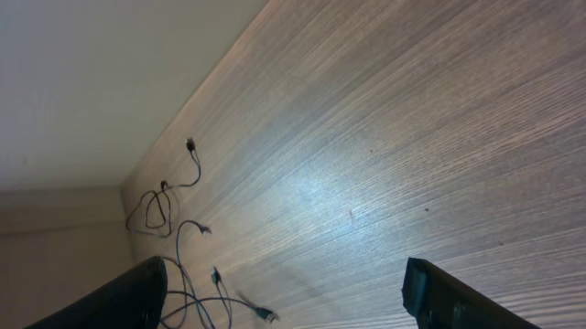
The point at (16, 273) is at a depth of 0.690 m.
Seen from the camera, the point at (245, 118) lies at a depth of 0.536 m.
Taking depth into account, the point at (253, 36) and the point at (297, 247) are 0.368 m apart.
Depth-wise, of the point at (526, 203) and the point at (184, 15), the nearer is the point at (526, 203).
